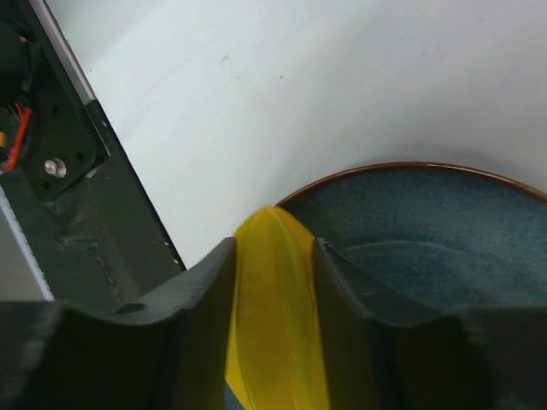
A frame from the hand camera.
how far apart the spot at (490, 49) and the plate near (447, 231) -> The segment joining the spot at (490, 49) and the plate near (447, 231) has a length of 3.6 inches.
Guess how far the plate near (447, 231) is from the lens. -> In this image, the depth of the plate near (447, 231) is roughly 6.3 inches.
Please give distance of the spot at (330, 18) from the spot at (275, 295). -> The distance separating the spot at (330, 18) and the spot at (275, 295) is roughly 6.0 inches.
